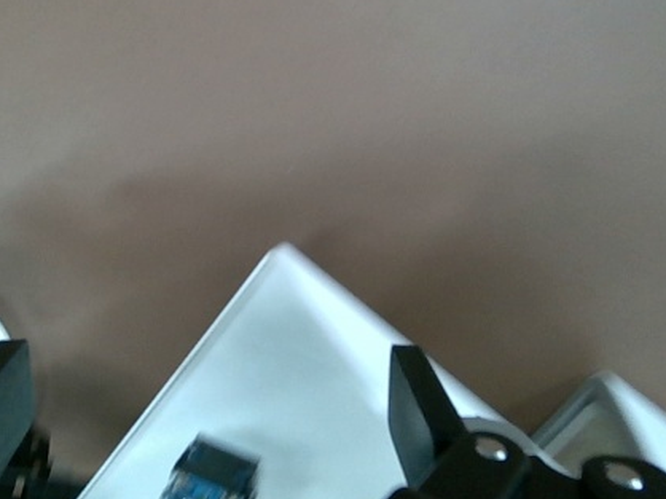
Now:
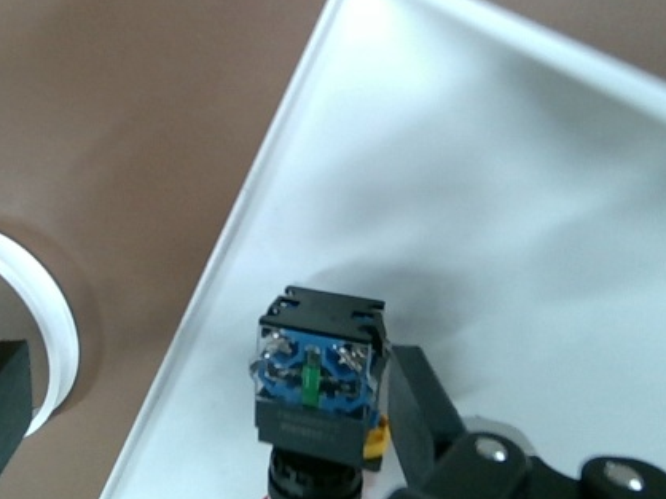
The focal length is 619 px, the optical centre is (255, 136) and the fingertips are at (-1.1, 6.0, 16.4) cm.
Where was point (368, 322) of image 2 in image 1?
[244, 477]
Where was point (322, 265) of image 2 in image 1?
[222, 423]
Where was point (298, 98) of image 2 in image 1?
[229, 313]
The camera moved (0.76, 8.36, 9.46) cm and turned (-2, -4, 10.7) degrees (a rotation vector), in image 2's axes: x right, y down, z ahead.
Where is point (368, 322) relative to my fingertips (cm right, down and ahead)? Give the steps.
In image 1: (244, 477)
Lens distortion: small
Without the rotation = (244, 477) rotated by (2, 4, -10.7) degrees = (348, 443)
Parallax in y = 443 − 322 = 121 px
Pixels from centre = 443 − 136 = 307 px
Depth = (focal length × move down − pixels from centre × move ahead) ÷ parallax = (619 × 8.36 − 307 × 9.46) ÷ 121 = (5174.84 − 2904.22) ÷ 121 = 2270.62 ÷ 121 = 18.8 cm
Right of the camera = (x − centre x) × depth ÷ focal length = (368 − 255) × 18.8 ÷ 619 = 3.4 cm
Down from the camera = (y − centre y) × depth ÷ focal length = (322 − 136) × 18.8 ÷ 619 = 5.6 cm
From the fingertips = (right, down, depth) − fingertips = (3.4, 5.6, 18.8) − (-1.1, 6.0, 16.4) = (4.5, -0.4, 2.4) cm
Between the fingers? no
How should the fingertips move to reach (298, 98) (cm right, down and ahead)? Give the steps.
In image 1: (229, 313)
Lens distortion: small
Without the rotation = (229, 313) rotated by (2, 4, -10.7) degrees = (303, 288)
Parallax in y = 288 − 98 = 190 px
Pixels from centre = 288 − 136 = 152 px
Depth = (focal length × move down − pixels from centre × move ahead) ÷ parallax = (619 × 8.36 − 152 × 9.46) ÷ 190 = (5174.84 − 1437.92) ÷ 190 = 3736.92 ÷ 190 = 19.7 cm
Right of the camera = (x − centre x) × depth ÷ focal length = (298 − 255) × 19.7 ÷ 619 = 1.4 cm
Down from the camera = (y − centre y) × depth ÷ focal length = (98 − 136) × 19.7 ÷ 619 = -1.2 cm
From the fingertips = (right, down, depth) − fingertips = (1.4, -1.2, 19.7) − (-1.1, 6.0, 16.4) = (2.5, -7.2, 3.3) cm
Between the fingers? no
